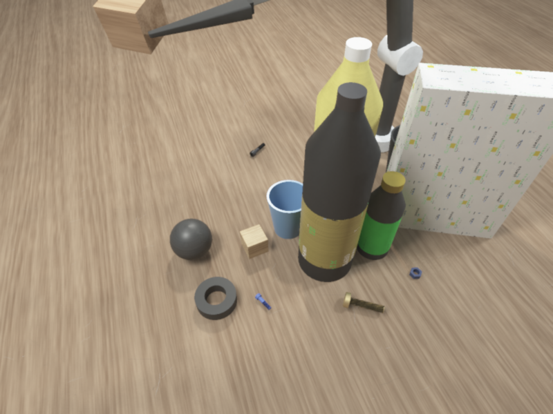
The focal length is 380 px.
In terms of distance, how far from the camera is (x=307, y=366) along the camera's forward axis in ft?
1.664

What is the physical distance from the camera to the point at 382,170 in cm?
75.1

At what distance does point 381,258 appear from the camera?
2.017ft

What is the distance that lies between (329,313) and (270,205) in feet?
0.604

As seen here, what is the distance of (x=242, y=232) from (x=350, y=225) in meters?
0.196

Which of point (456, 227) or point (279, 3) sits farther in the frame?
point (279, 3)

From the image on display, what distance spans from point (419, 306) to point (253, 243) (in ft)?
0.879

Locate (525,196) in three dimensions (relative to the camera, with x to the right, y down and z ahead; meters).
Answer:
(0.464, -0.019, 0.703)

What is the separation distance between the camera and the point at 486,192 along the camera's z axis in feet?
1.853

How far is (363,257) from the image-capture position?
2.032ft

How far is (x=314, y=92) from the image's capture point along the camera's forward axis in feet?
3.070

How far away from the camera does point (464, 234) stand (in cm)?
64.4

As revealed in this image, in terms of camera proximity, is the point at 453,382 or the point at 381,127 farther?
the point at 381,127

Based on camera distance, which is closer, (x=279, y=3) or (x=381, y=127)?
(x=381, y=127)

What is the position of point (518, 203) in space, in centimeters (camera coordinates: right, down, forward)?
(44.5, -0.7, 69.3)

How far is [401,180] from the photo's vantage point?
20.06 inches

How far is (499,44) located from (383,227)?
0.881 meters

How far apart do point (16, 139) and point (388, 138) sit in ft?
2.604

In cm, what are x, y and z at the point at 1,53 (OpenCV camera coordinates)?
(-78.5, -43.8, 107.6)

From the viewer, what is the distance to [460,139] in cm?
50.3

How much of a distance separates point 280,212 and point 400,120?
1.453ft

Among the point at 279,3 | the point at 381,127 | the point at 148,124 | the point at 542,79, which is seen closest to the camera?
the point at 542,79

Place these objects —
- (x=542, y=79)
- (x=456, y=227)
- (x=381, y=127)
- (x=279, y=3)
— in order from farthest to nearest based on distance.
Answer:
(x=279, y=3) > (x=381, y=127) > (x=456, y=227) > (x=542, y=79)
